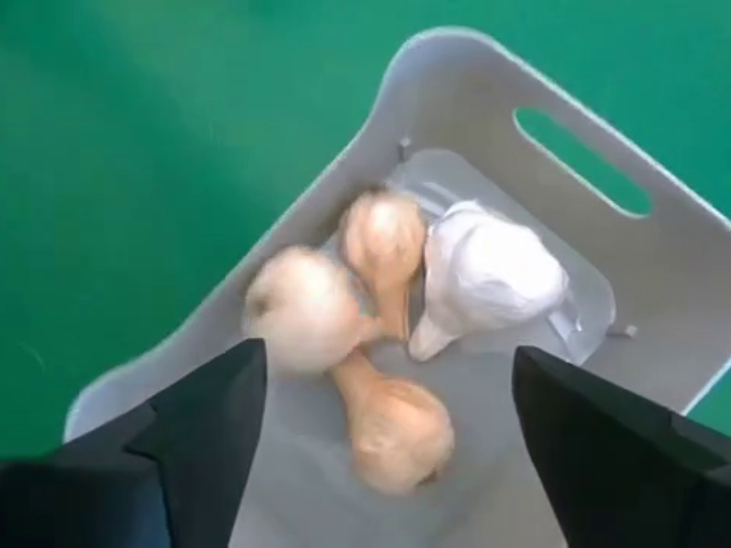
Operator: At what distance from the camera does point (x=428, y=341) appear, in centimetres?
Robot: about 22 centimetres
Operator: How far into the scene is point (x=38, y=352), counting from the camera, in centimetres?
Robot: about 25 centimetres
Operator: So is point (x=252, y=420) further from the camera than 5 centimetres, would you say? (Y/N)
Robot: Y
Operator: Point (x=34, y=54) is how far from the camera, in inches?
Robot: about 11 inches
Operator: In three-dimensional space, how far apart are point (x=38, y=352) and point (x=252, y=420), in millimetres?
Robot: about 214 millimetres
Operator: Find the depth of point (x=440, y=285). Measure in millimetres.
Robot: about 190 millimetres
